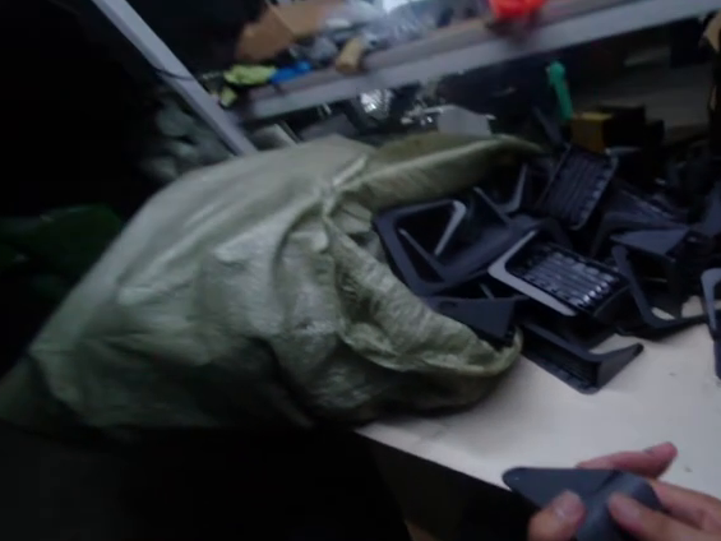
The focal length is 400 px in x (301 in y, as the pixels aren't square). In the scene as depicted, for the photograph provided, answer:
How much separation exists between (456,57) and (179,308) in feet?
1.585

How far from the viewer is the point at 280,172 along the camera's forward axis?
697mm

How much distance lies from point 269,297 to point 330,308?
0.064m

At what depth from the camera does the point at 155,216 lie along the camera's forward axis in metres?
0.619

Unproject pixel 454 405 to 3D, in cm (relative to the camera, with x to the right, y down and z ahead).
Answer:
(10.8, 20.8, 45.8)

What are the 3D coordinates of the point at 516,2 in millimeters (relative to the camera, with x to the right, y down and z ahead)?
(153, -357, 383)

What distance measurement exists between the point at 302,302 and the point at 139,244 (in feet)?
0.833

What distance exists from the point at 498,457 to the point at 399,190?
0.402 meters

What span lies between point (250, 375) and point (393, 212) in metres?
0.285

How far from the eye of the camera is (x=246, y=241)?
0.480m

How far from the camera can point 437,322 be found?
41.5 cm

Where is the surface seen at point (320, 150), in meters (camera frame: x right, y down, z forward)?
(-0.059, -0.268, 0.731)

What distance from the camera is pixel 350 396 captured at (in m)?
0.486

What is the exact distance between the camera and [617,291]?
0.403m

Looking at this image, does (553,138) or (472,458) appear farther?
(553,138)

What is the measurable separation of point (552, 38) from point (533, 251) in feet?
1.030

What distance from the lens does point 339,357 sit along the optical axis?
49.6 cm

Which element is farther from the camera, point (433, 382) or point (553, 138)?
point (553, 138)

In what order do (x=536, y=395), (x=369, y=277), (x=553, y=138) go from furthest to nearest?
(x=553, y=138), (x=536, y=395), (x=369, y=277)

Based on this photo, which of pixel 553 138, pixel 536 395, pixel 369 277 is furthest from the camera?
pixel 553 138

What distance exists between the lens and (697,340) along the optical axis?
398 millimetres

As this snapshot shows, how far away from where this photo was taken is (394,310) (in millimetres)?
402
